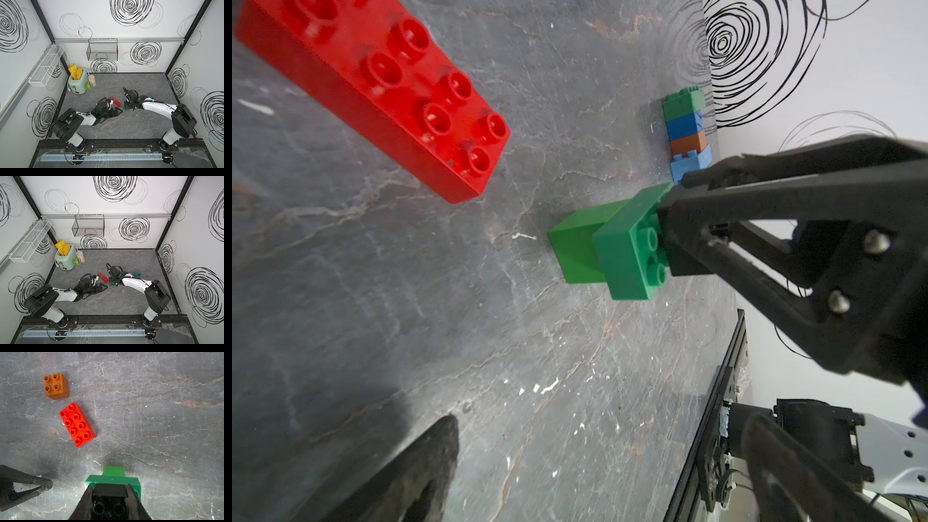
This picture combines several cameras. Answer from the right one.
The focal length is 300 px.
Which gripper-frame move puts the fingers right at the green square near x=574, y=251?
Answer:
1.3 centimetres to the left, 1.9 centimetres up, 8.2 centimetres forward
